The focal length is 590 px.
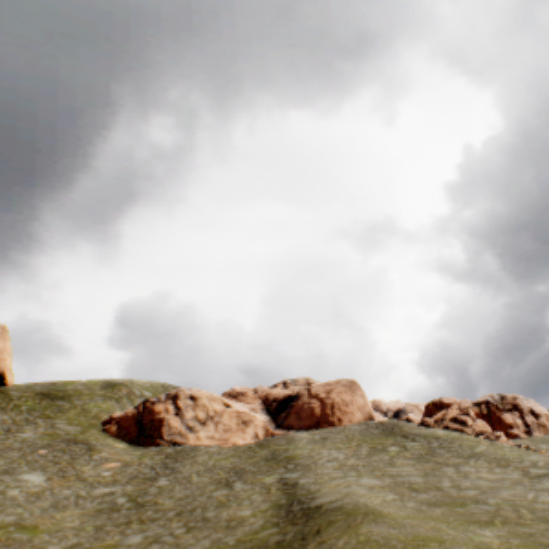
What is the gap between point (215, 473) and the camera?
38.4 metres

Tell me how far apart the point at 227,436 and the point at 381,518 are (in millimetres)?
33270

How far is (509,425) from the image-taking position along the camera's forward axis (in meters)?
48.6

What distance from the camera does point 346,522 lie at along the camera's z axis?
20762 mm

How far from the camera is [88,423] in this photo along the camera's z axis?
62.1m

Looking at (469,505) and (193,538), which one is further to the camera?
(193,538)

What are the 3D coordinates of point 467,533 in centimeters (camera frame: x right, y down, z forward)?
(681, 921, 1915)

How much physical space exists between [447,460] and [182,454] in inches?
858

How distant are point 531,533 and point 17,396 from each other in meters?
62.9

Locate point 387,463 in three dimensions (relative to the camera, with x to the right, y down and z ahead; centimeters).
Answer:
(690, 1158, 3394)

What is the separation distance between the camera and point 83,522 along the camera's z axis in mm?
31967

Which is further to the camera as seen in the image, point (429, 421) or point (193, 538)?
point (429, 421)

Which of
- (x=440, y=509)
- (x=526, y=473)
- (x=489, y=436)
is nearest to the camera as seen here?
(x=440, y=509)

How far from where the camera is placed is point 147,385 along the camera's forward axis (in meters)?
80.9

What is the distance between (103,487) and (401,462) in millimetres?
19510

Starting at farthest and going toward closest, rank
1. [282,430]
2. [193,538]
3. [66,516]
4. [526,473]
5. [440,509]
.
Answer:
[282,430] → [66,516] → [526,473] → [193,538] → [440,509]

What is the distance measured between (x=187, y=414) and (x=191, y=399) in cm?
223

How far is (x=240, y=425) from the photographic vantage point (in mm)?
53727

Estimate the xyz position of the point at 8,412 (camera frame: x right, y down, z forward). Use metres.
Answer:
(-26.21, 14.65, 65.43)

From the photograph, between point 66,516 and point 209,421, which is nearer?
point 66,516

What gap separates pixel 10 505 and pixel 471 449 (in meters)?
27.2

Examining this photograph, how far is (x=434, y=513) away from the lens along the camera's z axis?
22.3 meters

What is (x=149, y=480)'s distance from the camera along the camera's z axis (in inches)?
1573
